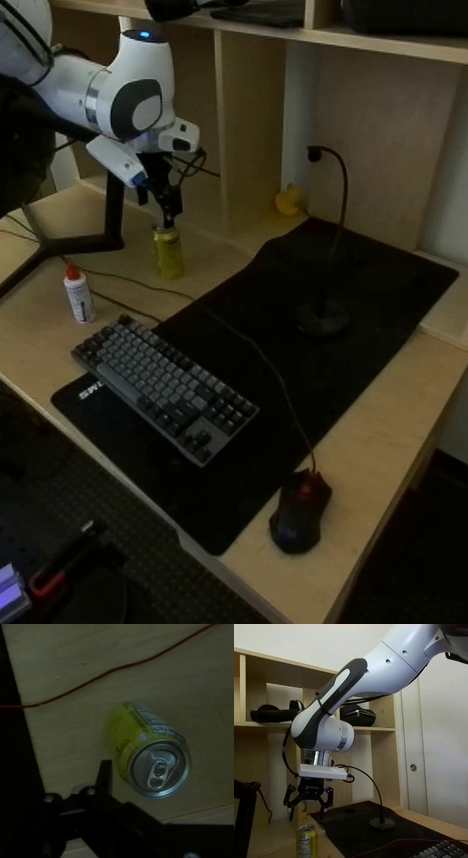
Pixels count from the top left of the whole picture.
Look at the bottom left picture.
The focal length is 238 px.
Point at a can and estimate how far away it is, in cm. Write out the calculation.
Position in the image: (151, 752)
Edges: (121, 777), (167, 724)
Size in the image = √((167 − 121)² + (777 − 724)²) = 70 px
True size ≈ 5.9 cm
Distance = focal length × true size ÷ size in the image = 238 × 5.9 ÷ 70 = 20.1 cm
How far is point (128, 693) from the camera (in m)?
0.29
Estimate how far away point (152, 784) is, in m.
0.20
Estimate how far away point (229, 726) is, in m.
0.33
